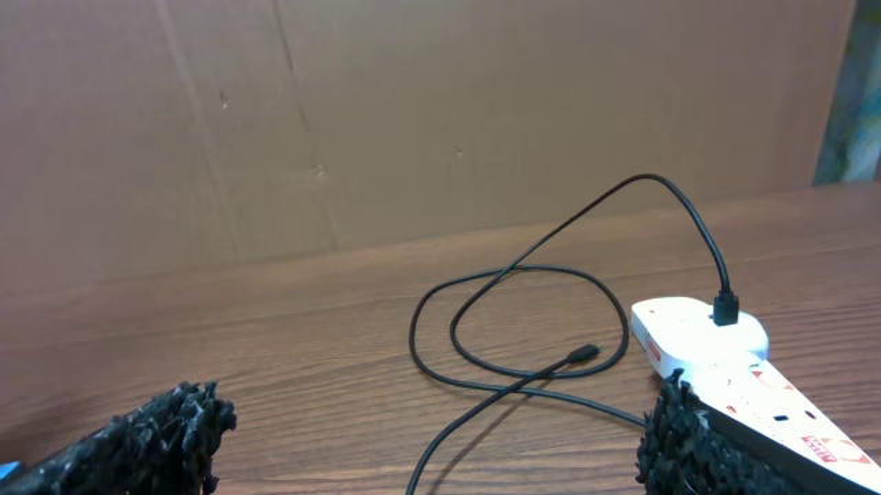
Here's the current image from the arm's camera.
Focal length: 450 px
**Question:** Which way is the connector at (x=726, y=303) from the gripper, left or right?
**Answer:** right

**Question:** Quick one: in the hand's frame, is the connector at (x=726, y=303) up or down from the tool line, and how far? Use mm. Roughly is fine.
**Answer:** 79 down

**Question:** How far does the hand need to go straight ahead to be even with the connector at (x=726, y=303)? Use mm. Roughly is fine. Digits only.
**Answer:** 170

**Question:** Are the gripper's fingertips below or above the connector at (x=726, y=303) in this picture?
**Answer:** below

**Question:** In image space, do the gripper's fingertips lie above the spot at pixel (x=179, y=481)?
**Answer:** yes

